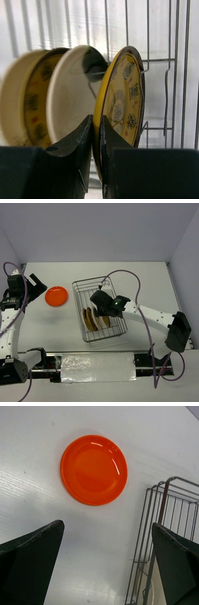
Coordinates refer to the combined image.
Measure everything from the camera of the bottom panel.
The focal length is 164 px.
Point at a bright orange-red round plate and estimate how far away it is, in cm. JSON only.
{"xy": [93, 469], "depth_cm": 36.6}
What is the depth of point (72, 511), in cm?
35.3
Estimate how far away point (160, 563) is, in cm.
12.0
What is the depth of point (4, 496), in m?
0.30
